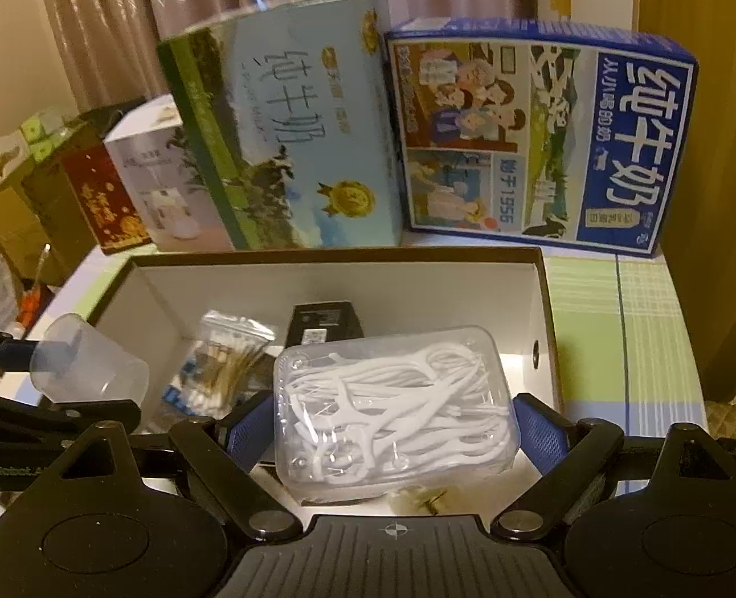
Prompt: Is point x=387, y=295 farther from the camera than point x=470, y=143?
a: No b: Yes
Response: a

Prompt: depth of point x=195, y=65
a: 1.101 m b: 0.490 m c: 0.327 m d: 0.735 m
Response: c

Prompt: Please tell me the depth of point x=634, y=272 as seen from the camera.
a: 0.125 m b: 0.218 m c: 0.379 m
Response: c

